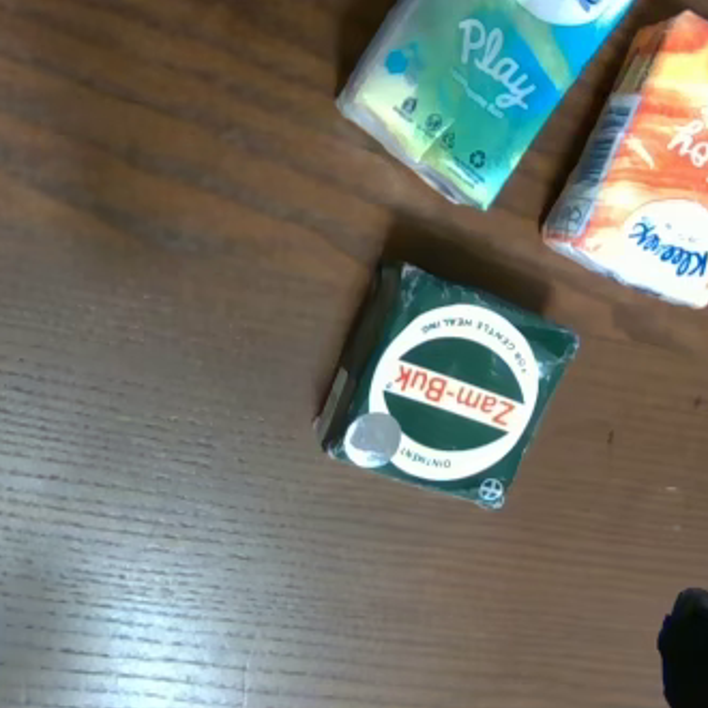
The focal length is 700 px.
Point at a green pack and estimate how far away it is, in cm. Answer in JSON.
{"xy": [455, 361], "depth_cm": 20.6}
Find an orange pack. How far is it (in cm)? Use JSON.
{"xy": [704, 114], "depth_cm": 20.2}
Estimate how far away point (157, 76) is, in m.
0.194
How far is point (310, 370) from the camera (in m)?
0.225
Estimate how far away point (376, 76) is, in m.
0.179
